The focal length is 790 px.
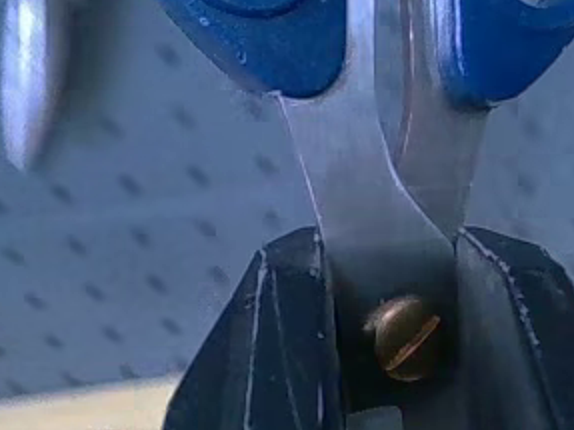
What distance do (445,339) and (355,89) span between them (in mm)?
32

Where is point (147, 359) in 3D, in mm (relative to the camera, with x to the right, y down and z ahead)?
(-59, 60, 336)

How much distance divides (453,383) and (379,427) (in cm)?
1.1

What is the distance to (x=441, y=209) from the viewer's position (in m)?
0.095

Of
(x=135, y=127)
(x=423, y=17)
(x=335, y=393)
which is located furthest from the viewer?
(x=135, y=127)

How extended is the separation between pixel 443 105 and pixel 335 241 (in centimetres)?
2.1

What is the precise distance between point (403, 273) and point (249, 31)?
0.034 m

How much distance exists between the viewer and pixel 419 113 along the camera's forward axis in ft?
0.305

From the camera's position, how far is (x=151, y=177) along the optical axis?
0.280 metres

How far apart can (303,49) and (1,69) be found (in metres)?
0.190

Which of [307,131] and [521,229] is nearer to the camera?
[307,131]

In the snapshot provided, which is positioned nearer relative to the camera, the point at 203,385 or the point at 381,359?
the point at 203,385

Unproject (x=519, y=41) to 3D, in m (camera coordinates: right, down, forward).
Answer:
(0.028, -0.021, 0.092)

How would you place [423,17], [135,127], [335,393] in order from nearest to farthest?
[335,393]
[423,17]
[135,127]

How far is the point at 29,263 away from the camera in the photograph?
305 millimetres

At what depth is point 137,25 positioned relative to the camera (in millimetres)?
240

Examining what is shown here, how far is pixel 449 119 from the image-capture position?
0.309ft

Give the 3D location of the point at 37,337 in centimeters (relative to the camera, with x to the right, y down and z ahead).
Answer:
(-10.2, 5.0, 32.8)

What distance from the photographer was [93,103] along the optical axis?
25.8 centimetres

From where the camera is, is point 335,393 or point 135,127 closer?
point 335,393

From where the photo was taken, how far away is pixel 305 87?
86 mm

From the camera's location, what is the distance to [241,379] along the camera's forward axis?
0.072 meters
